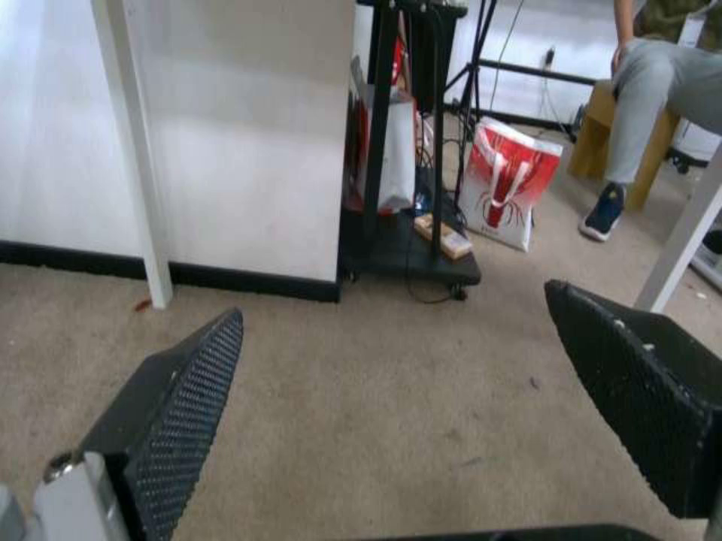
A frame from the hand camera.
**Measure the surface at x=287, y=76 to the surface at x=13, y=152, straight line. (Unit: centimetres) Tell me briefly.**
64.0 cm or so.

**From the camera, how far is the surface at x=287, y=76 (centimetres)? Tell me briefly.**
76.7 cm.

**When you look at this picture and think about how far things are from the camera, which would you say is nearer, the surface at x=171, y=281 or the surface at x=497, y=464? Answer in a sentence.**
I'd say the surface at x=497, y=464.

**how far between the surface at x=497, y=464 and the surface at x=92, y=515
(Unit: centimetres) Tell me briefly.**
About 77.1 cm, straight-line.

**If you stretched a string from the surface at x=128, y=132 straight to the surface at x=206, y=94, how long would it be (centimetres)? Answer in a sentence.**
They're about 16.4 cm apart.

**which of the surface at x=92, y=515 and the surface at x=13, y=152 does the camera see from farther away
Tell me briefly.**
Probably the surface at x=13, y=152.

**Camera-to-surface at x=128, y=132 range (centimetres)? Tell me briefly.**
Around 70.4 cm.

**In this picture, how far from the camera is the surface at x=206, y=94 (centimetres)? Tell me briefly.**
Looks like 77.5 cm.

